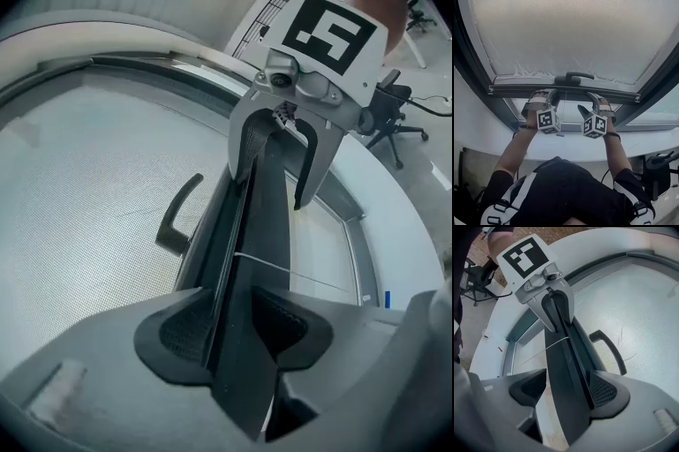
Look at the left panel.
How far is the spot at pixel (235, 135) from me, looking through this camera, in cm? 13.0 centimeters
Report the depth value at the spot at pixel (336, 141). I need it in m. 0.092 meters
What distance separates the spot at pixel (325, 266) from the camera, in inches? 14.9 inches
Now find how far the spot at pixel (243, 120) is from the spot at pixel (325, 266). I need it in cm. 48.6 centimeters
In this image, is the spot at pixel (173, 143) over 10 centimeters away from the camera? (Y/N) Y
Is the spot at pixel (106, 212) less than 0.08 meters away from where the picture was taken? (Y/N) N
